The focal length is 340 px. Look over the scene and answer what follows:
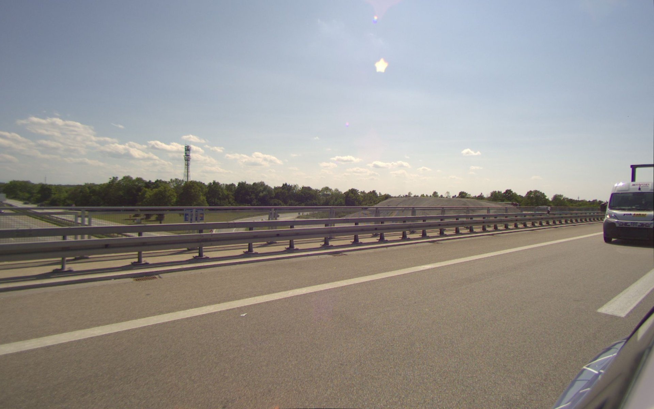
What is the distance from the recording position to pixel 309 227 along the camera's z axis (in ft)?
37.8

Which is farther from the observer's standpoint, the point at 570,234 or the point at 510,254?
the point at 570,234

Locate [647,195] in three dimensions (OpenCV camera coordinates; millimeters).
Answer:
(13542, -212, 14115)

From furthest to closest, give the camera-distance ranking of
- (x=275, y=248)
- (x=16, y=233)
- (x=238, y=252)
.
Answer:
(x=275, y=248)
(x=238, y=252)
(x=16, y=233)

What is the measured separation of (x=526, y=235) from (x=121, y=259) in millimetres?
16180

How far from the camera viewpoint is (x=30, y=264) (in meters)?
6.90

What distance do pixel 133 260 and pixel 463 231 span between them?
44.5 feet

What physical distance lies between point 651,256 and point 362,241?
8247 millimetres

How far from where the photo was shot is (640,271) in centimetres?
754

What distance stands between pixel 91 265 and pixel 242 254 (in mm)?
3206

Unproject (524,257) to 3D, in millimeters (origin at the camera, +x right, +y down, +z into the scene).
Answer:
(5556, 1515, 9311)

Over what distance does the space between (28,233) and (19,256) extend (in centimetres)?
45

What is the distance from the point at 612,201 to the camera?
14016 mm

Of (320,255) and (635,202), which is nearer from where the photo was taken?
(320,255)

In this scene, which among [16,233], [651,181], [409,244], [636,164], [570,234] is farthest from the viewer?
[636,164]

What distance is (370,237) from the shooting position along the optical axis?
42.1ft

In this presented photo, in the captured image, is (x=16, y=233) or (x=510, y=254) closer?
(x=16, y=233)

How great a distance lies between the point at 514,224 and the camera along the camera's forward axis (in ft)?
68.2

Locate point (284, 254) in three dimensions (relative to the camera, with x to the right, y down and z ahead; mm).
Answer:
(-1028, 1377, 9027)

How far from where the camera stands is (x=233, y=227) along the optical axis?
28.5 ft

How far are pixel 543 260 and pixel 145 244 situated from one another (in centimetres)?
976

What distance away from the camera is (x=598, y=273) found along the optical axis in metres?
7.30

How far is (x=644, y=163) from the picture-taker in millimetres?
49622
